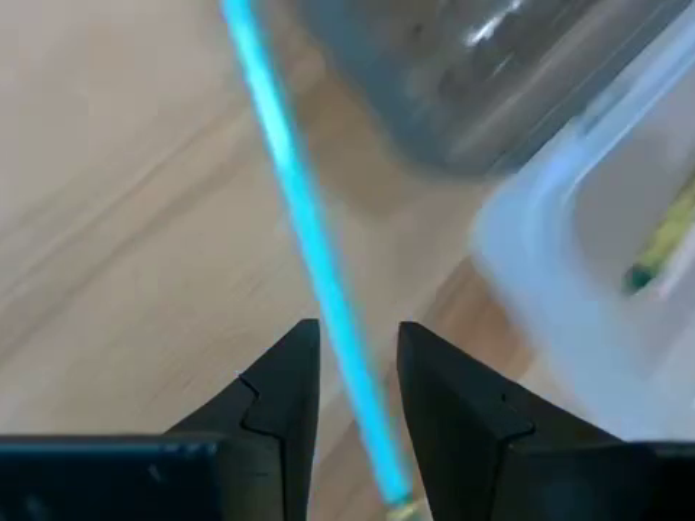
Check whether the end effector's approach axis comes within 0.02m of the light blue pencil at x=290, y=188. (yes/no) Answer: no
Check whether the end effector's approach axis comes within 0.04m of the box at x=640, y=275. (yes/no) Answer: no
Along the approach direction, how far must the gripper still advance to reach the box at x=640, y=275? Tell me briefly. Answer: 0.067m ahead.
Looking down the gripper's axis, how far ahead of the tips is the light blue pencil at x=290, y=188? Tell me briefly. Answer: 0.032m ahead.
